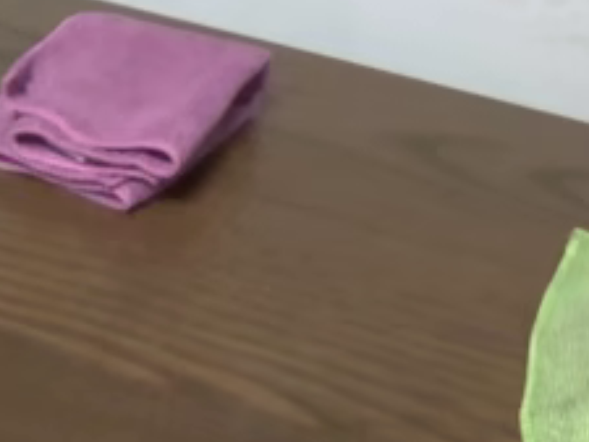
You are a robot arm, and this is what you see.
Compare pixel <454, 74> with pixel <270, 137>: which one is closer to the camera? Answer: pixel <270, 137>
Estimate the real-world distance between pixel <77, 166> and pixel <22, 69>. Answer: 2.7 in
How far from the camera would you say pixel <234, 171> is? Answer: 18.9 in
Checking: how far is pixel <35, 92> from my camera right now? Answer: 17.6 in
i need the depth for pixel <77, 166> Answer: 16.9 in
